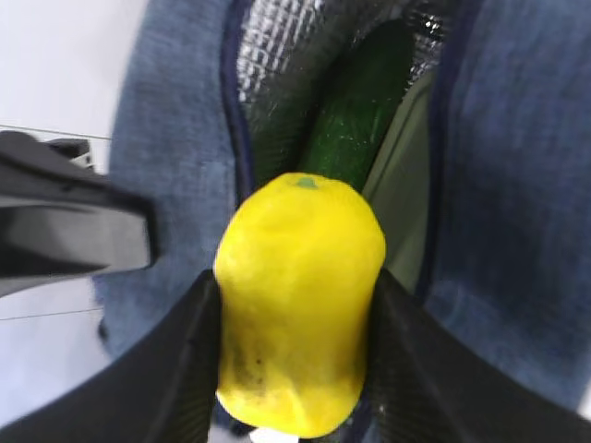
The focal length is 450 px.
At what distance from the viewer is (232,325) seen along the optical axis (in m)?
0.100

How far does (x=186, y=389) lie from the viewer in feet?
0.246

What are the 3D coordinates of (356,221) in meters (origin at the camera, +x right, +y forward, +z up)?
(0.013, 0.102, -0.004)

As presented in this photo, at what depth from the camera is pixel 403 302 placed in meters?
0.097

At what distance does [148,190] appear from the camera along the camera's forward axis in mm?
159

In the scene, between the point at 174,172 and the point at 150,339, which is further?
the point at 174,172

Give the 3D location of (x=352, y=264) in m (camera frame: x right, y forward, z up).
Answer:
(0.012, 0.098, -0.013)

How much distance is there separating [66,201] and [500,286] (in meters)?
0.140

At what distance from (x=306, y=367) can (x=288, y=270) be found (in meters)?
0.023

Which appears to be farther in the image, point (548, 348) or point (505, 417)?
point (548, 348)

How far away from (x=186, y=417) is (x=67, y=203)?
0.339 ft

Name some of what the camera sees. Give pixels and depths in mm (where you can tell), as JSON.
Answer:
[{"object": "lemon", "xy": [300, 300], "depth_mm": 95}, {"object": "lunch box lid", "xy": [404, 189]}, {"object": "dark green cucumber", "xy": [355, 120]}, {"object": "bag", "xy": [517, 184]}]

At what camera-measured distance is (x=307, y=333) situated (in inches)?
3.81

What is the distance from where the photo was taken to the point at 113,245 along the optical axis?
15.9 cm

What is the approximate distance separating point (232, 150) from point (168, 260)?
0.050m

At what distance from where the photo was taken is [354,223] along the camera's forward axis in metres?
0.101

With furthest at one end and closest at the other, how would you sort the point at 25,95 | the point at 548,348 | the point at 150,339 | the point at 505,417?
the point at 25,95 → the point at 548,348 → the point at 150,339 → the point at 505,417

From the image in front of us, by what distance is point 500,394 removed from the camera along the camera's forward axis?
0.067 metres
